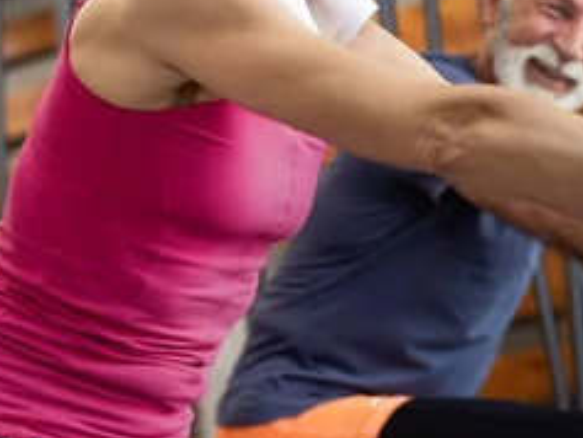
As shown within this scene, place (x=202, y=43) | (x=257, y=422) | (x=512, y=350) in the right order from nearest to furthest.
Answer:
1. (x=202, y=43)
2. (x=257, y=422)
3. (x=512, y=350)

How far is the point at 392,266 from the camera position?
187 cm

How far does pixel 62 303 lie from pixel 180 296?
0.34 ft

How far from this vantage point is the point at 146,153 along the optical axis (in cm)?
125

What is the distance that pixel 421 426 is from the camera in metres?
1.71

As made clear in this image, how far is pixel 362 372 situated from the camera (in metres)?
1.87

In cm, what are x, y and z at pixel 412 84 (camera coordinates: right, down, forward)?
(9, -10, 107)

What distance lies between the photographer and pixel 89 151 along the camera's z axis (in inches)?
49.8

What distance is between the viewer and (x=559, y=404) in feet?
9.01

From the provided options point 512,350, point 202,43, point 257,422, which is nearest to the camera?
point 202,43

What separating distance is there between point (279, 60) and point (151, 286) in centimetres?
28

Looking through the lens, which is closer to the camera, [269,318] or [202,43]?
[202,43]

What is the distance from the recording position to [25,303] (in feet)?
4.30

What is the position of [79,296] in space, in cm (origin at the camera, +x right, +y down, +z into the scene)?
(-18, 7, 129)

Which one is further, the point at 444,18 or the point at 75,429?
the point at 444,18

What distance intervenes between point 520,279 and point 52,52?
260 centimetres

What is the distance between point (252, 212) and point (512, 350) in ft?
7.16

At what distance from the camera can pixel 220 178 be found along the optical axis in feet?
4.16

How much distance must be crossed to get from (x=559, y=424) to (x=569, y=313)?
1.12m

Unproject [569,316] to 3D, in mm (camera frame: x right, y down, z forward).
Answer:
(540, 189, 2804)

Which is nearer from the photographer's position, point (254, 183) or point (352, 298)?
point (254, 183)

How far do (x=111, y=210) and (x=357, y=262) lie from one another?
68 cm

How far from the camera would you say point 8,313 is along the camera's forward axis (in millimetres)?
1311
